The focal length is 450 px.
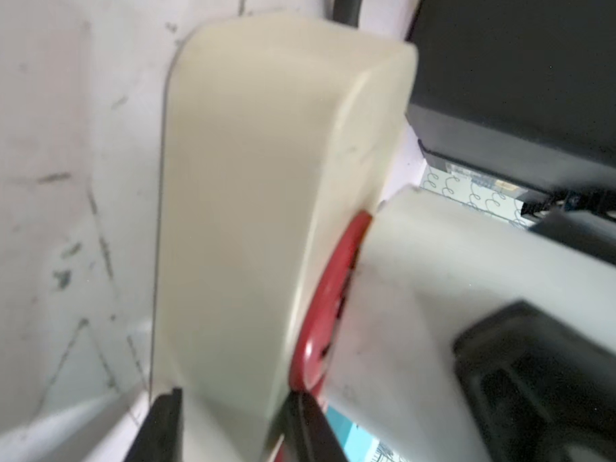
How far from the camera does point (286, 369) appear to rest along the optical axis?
8.6cm

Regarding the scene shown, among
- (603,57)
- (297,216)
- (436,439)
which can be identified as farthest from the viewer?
(603,57)

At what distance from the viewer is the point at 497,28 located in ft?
0.657

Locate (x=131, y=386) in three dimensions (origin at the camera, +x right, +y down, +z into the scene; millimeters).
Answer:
(-37, 30, 95)

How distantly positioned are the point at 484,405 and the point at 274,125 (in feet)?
0.168

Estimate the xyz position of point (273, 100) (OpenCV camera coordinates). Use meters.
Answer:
(-0.005, -0.018, 0.063)

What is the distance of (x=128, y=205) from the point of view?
0.229 feet

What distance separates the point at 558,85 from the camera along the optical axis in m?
0.193

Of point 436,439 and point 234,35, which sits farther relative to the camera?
point 436,439

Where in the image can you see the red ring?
[330, 302]

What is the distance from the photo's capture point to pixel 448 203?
3.63 inches

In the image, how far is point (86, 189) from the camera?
59 mm

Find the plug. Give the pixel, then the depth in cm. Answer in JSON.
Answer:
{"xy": [259, 161], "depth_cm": 6.6}

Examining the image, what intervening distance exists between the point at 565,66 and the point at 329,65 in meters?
0.164

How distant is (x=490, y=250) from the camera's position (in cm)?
8.2

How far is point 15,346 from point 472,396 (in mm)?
68

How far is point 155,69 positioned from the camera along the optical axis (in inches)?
2.47

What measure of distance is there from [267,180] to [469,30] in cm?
17.4
